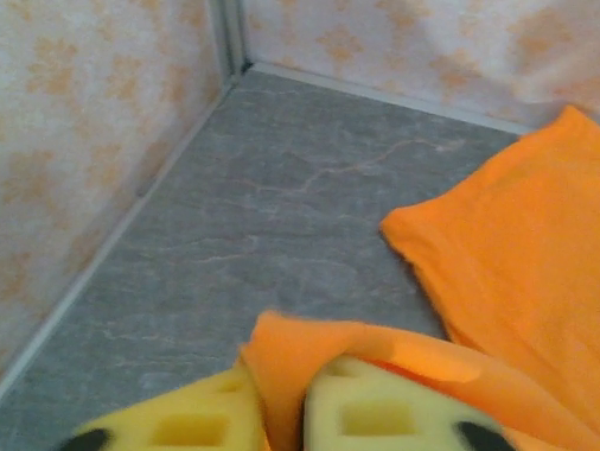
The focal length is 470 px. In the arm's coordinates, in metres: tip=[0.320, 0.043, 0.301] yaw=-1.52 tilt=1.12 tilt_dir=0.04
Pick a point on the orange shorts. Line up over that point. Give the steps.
Orange shorts: pixel (544, 259)
Spot straight below the gripper: (283, 373)
Error right in the picture ≈ 0.235 m
Error up in the picture ≈ 0.187 m
Picture right, in the arm's axes = (cos(yaw), sin(yaw)) = (cos(-1.52), sin(-1.52)) = (0.051, -0.999)
Picture up, in the arm's axes = (-sin(yaw), cos(yaw)) = (0.999, 0.051)
Move = error right × picture right + error up × picture up = 0.235 × (0.051, -0.999) + 0.187 × (0.999, 0.051) = (0.199, -0.225) m
Goal = tip + move = (0.320, 0.043) + (0.199, -0.225) = (0.519, -0.182) m
Distance to move = √(0.199² + (-0.225)²) = 0.300 m
Lined up before the move (within 0.02 m)? 0.300 ≥ 0.02, so no
